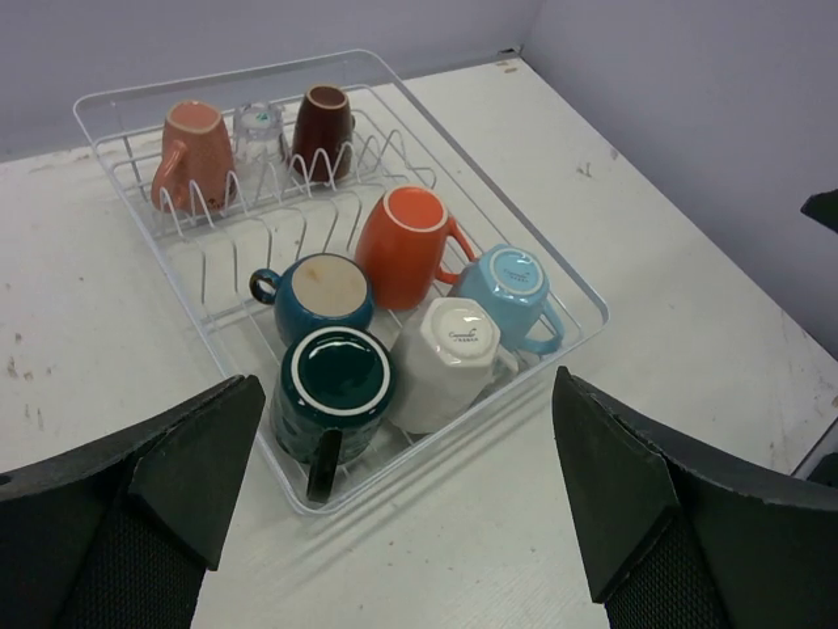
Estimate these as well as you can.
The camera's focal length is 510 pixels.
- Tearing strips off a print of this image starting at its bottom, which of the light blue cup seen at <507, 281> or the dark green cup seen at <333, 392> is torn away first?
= the dark green cup
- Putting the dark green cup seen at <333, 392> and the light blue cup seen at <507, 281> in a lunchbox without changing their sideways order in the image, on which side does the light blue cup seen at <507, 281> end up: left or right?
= right
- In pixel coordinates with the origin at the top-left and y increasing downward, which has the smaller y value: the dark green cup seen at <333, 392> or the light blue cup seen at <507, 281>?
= the light blue cup
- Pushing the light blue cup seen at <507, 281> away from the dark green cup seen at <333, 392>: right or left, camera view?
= right
